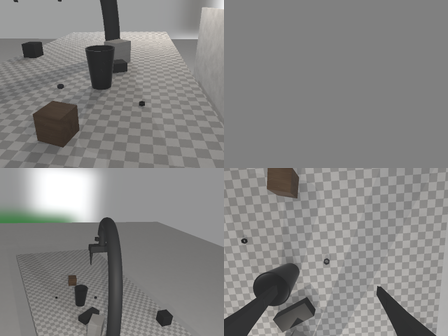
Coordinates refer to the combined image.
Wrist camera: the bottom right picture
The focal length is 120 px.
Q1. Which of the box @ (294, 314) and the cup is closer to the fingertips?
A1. the cup

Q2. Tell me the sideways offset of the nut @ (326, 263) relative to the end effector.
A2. left by 0.7 inches

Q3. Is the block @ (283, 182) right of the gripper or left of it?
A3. left

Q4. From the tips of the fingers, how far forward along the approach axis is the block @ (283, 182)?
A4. around 7.1 inches

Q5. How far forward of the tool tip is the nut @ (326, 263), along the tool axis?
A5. around 8.5 inches

